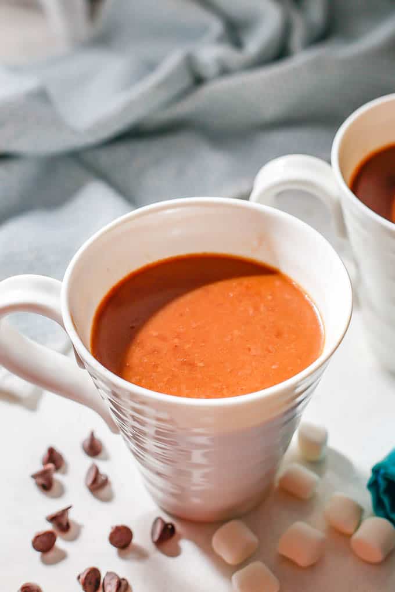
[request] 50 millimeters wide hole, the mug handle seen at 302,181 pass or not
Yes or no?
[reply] yes
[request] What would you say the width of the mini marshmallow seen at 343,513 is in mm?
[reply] 12 millimeters
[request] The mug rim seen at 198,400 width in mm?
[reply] 84 millimeters
